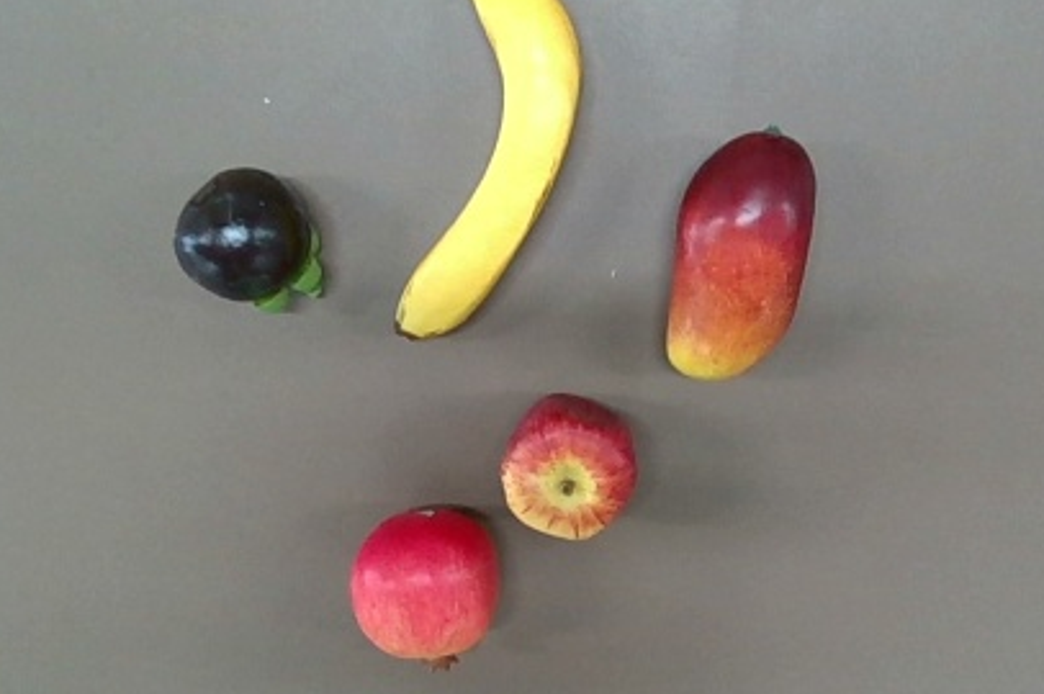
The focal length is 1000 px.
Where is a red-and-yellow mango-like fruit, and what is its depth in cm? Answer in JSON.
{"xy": [749, 199], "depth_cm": 44.5}
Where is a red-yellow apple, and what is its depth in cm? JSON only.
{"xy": [572, 463], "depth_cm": 47.6}
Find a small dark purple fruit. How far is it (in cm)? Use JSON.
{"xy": [245, 240], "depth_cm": 45.5}
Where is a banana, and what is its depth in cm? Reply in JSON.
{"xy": [525, 26], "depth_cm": 44.4}
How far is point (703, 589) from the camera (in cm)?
56.8
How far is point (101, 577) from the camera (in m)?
0.57
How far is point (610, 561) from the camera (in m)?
0.56
